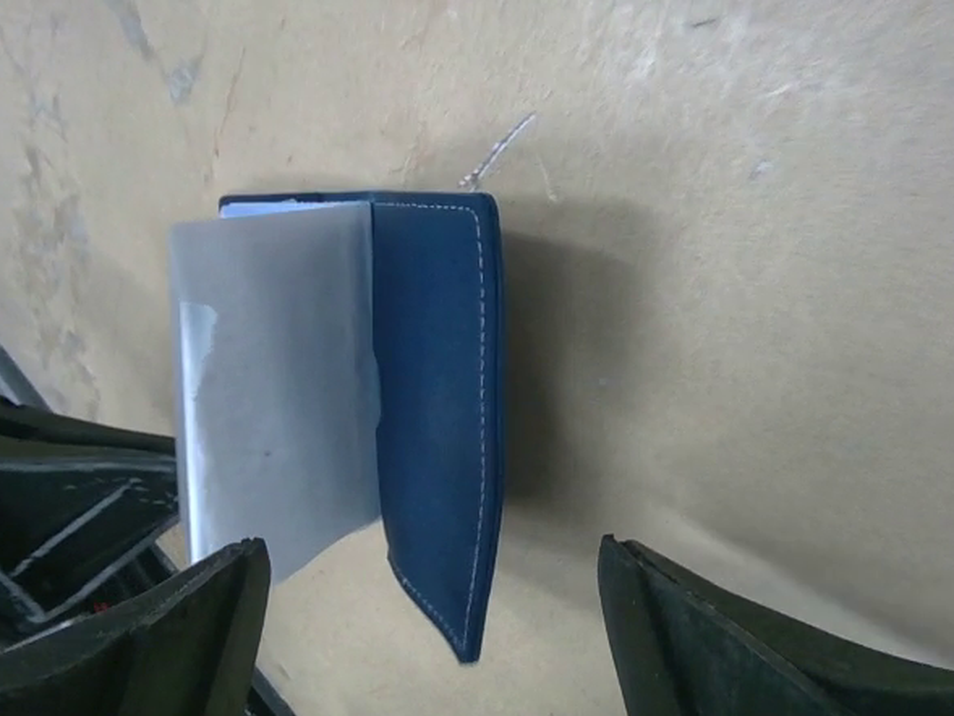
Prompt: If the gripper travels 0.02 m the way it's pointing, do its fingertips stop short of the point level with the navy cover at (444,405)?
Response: Yes

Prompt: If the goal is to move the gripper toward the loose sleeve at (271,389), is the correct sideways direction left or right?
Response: Left

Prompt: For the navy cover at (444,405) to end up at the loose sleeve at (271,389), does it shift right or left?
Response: Left

